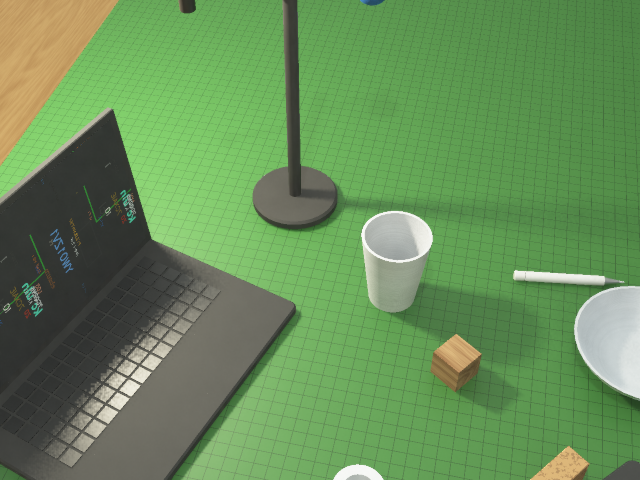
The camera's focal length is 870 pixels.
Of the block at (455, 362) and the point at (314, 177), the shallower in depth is the block at (455, 362).
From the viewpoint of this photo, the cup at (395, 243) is 1017mm away.
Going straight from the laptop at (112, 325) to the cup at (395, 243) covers 337mm.
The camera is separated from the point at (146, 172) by 1184mm.
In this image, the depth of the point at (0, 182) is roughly 1170mm.
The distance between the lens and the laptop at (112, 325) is 988mm.
